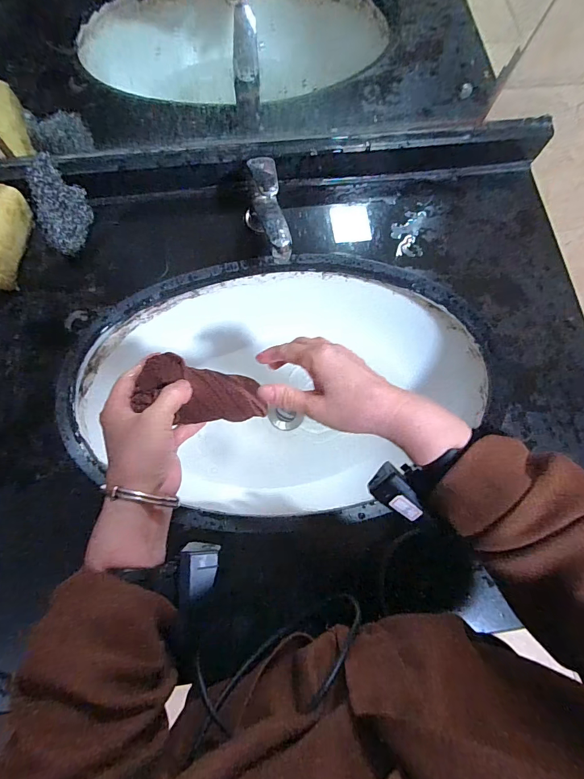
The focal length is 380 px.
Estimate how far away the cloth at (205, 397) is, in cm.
35.1
